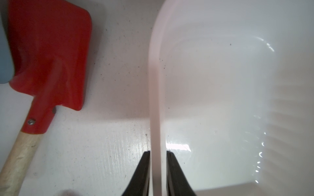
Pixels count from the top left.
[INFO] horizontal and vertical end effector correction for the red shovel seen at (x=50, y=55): Left 4.1 in and up 2.9 in.
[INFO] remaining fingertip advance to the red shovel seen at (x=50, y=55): 1.9 in.
